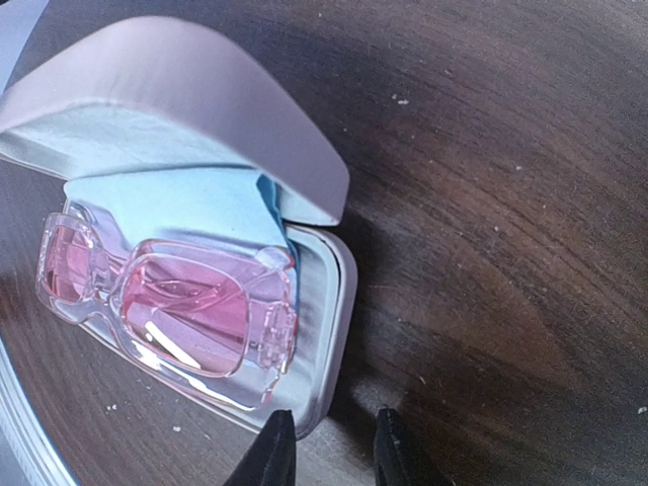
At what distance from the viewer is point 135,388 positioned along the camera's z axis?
14.0 cm

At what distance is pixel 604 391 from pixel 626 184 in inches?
2.52

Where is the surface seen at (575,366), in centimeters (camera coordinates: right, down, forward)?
(7.4, 3.7, 8.0)

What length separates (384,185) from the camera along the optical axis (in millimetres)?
105

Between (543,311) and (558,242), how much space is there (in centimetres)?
2.1

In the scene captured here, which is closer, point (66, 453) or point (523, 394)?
point (523, 394)

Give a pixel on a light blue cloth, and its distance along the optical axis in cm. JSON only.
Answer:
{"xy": [172, 203], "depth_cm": 10.3}

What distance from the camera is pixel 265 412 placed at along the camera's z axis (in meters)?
0.10

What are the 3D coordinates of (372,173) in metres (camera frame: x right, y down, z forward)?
(0.014, -0.021, 0.107)

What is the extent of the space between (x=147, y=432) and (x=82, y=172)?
128mm

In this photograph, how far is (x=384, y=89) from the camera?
107mm

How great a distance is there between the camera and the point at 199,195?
0.10 metres

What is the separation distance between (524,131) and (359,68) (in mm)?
60

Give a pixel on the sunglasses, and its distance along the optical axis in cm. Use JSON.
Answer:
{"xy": [172, 305], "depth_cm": 10.8}

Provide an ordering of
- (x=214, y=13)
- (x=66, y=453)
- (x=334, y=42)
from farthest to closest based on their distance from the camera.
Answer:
(x=66, y=453)
(x=214, y=13)
(x=334, y=42)

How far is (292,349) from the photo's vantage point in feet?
0.34

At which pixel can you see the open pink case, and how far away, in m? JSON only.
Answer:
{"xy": [329, 294], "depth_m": 0.094}

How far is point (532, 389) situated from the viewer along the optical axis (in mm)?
84

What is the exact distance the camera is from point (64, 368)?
169 mm

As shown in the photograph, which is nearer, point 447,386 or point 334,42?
point 447,386
